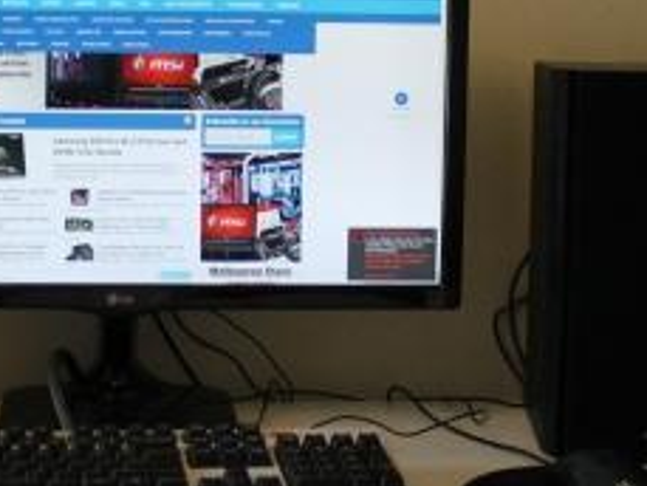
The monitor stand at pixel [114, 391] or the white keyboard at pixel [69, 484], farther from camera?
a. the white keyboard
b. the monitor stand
b
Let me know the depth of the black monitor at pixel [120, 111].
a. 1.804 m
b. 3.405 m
a
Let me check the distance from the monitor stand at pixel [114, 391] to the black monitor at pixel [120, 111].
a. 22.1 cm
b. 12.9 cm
a
